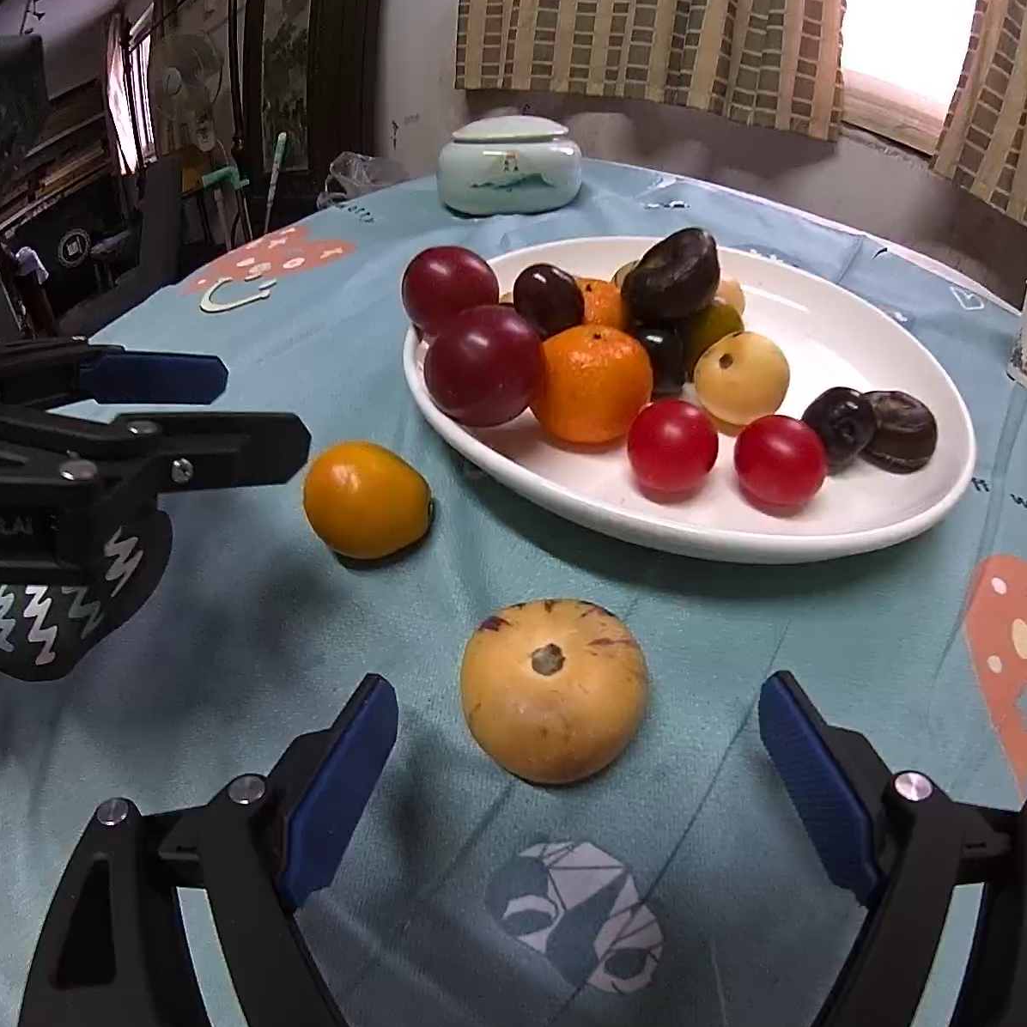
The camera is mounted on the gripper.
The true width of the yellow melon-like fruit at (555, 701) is 4.4 cm.
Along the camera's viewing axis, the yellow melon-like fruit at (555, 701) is 11.1 cm out.
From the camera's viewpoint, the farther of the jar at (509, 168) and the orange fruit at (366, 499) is the jar.
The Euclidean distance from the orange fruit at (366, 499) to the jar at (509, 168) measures 36.8 cm.
